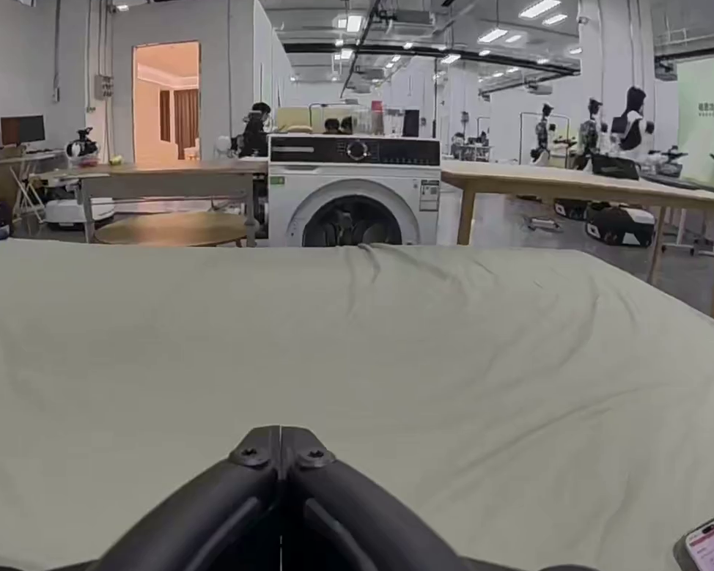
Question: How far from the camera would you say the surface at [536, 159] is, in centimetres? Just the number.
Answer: 602.1

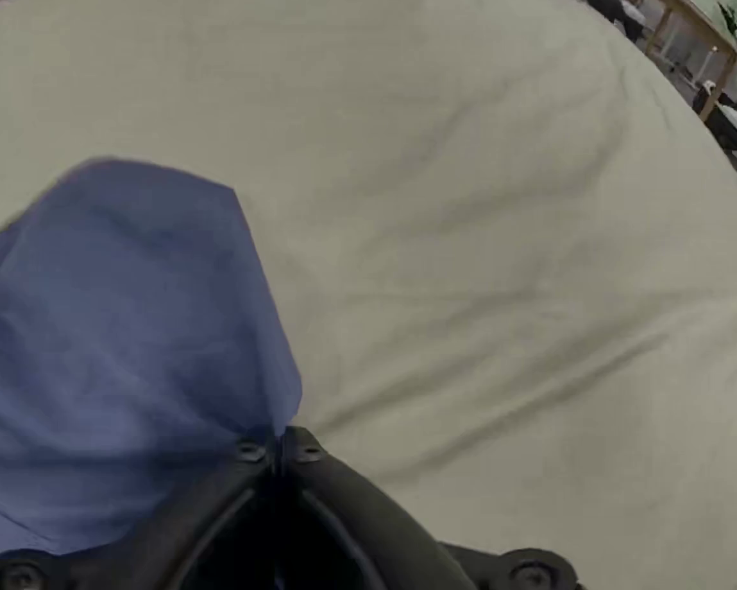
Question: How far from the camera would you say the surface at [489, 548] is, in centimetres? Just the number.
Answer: 11.6

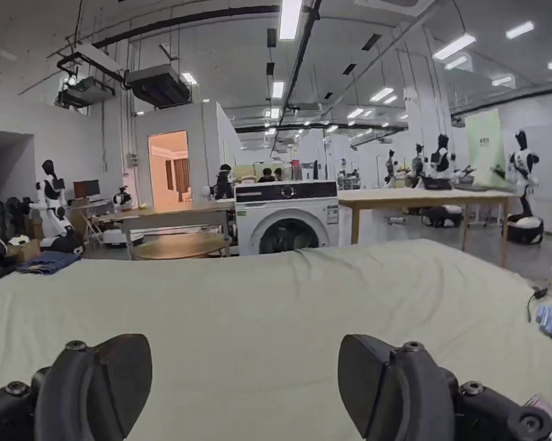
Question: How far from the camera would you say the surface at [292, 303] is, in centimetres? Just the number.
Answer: 56.5

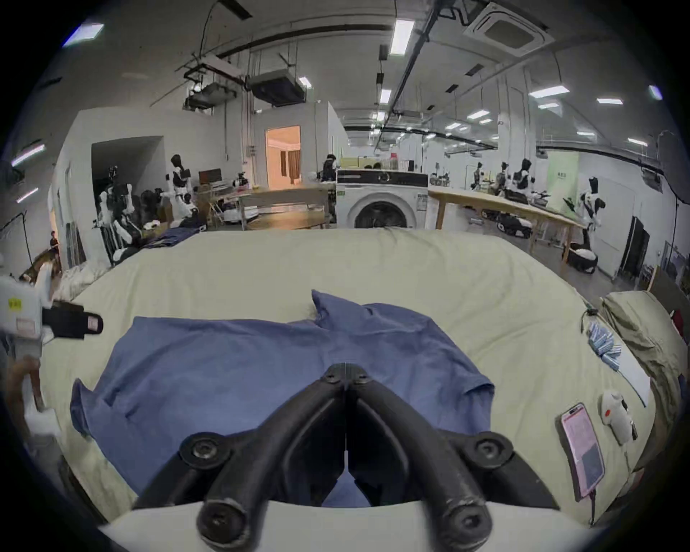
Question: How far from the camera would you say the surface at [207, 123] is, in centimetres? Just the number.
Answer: 378.2

